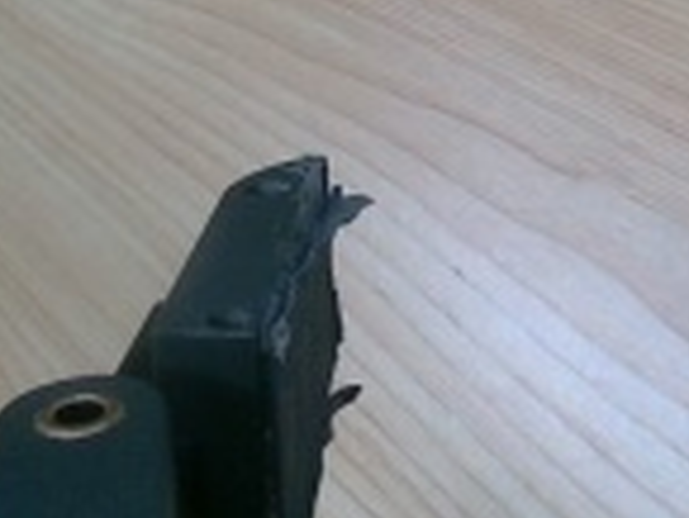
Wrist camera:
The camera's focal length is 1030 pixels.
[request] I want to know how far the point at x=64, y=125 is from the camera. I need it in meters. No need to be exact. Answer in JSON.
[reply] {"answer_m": 0.30}
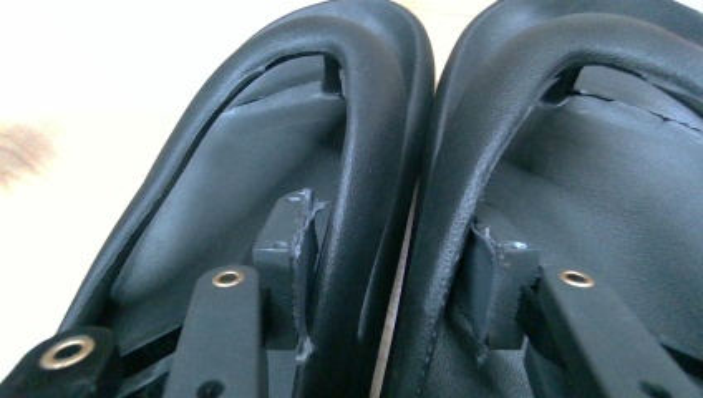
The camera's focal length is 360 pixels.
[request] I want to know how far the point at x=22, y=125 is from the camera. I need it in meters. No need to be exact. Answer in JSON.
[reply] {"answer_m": 0.23}
